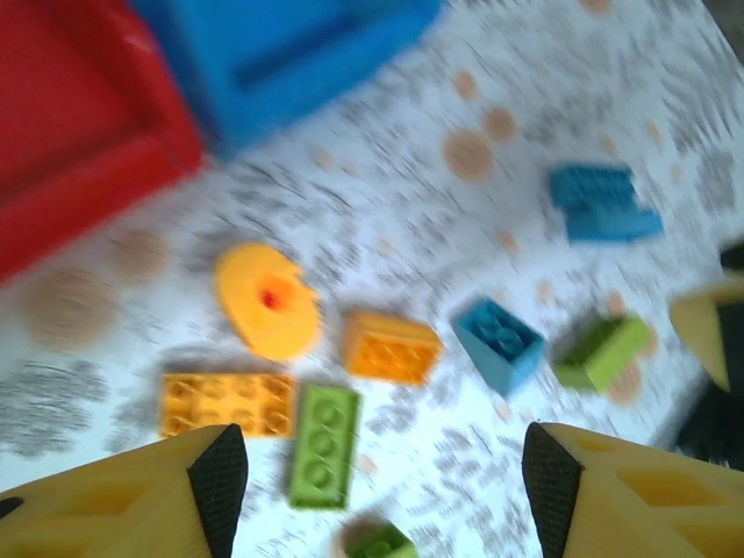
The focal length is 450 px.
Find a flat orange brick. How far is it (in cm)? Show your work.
Pixel: (227, 402)
Opposite edges: (159, 405), (293, 405)
Size in pixels = 293 - 159 = 134 px
Actual size ≈ 6.4 cm
Distance = focal length * actual size / size in pixels = 450 * 6.4 / 134 = 21.5 cm
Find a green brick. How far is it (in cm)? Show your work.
Pixel: (322, 444)
Opposite edges: (316, 508), (331, 384)
Size in pixels = sqrt((331 - 316)^2 + (508 - 384)^2) = 125 px
Actual size ≈ 6.5 cm
Distance = focal length * actual size / size in pixels = 450 * 6.5 / 125 = 23.4 cm
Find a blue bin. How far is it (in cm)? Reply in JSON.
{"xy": [280, 48], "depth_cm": 28.2}
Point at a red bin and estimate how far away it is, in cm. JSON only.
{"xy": [70, 129], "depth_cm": 23.5}
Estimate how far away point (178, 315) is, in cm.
24.2
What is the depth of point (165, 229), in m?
0.246
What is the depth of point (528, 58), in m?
0.356
